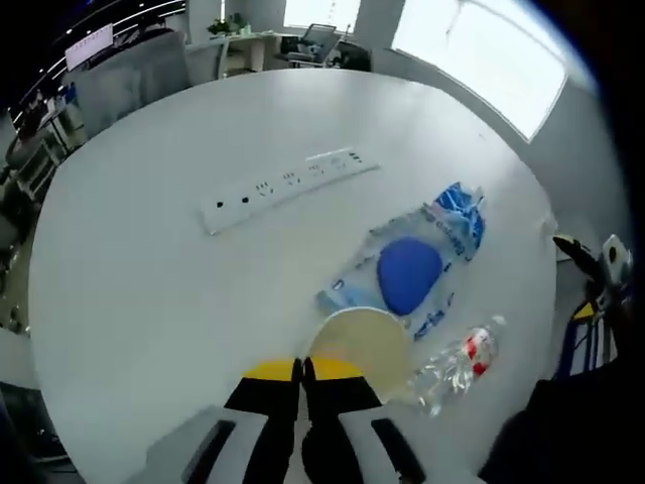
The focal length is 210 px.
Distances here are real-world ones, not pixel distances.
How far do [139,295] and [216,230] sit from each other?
0.434 feet

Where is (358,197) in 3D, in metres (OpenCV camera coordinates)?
(0.059, -0.078, 0.278)

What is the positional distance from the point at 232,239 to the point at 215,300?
0.240 ft

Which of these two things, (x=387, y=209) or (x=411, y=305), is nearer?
(x=411, y=305)

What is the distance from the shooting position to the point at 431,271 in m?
0.231

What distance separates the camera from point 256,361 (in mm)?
186

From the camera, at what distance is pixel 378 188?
11.46 inches

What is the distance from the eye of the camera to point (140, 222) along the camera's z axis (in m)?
0.233

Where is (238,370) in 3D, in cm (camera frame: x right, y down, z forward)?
(-7.5, 11.4, 18.0)

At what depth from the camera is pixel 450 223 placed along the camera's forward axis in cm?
25.8

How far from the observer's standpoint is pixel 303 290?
0.218 meters

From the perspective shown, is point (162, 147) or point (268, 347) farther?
point (162, 147)

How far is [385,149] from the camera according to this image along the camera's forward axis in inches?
13.34

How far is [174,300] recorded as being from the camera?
20.0 centimetres

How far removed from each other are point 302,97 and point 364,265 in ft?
1.409

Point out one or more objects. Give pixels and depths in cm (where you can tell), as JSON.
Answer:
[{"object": "plastic bottle", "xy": [456, 365], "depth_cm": 14.7}, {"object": "white power strip", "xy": [286, 186], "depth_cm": 27.3}, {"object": "round white table", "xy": [141, 303], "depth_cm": 19.2}, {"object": "blue packet", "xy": [460, 215], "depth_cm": 25.5}, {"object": "paper cup", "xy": [359, 347]}]

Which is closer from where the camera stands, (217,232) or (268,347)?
(268,347)

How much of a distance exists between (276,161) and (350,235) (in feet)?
0.514
